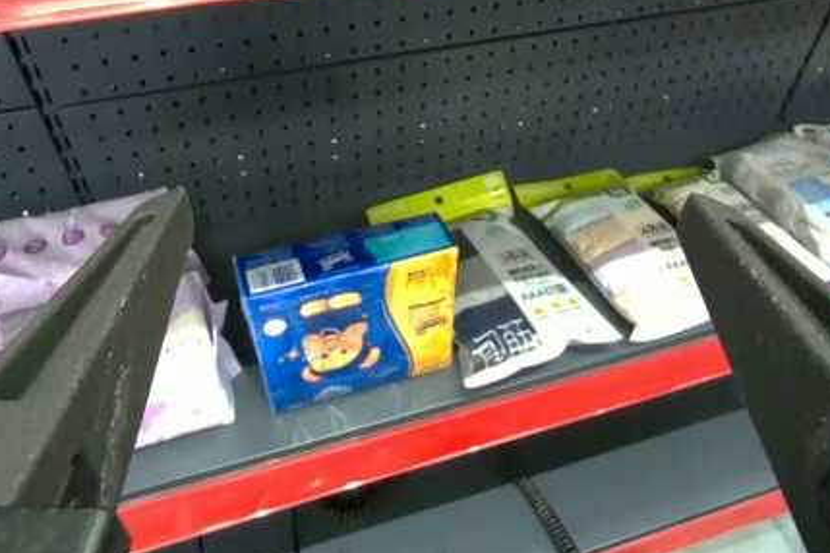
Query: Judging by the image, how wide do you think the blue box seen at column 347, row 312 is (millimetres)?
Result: 154 mm.
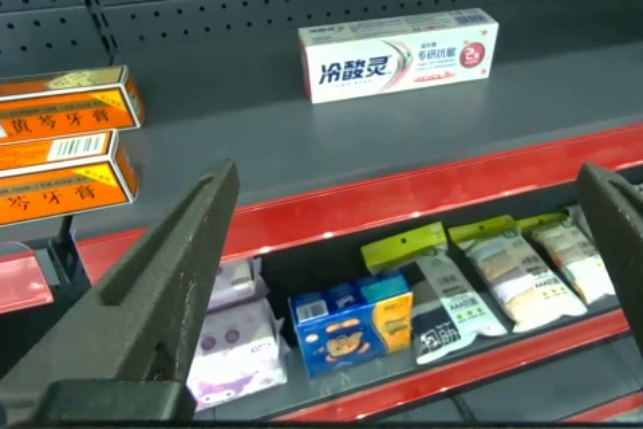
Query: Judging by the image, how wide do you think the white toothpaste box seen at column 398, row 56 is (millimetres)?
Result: 70 mm.
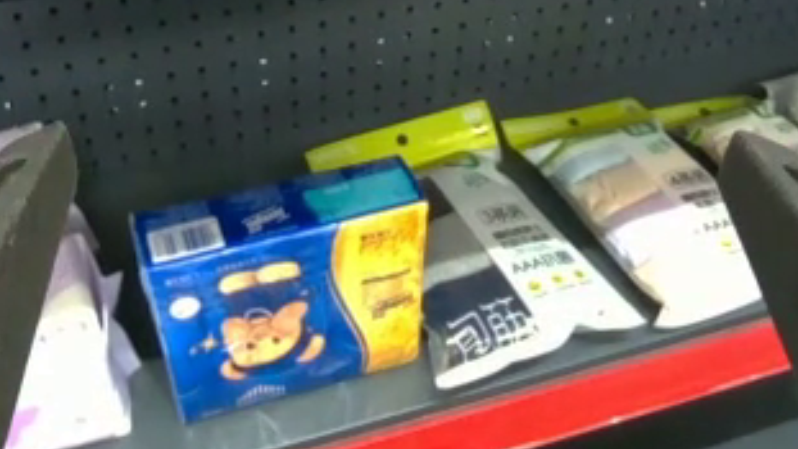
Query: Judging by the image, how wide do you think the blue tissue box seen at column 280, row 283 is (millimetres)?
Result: 156 mm.
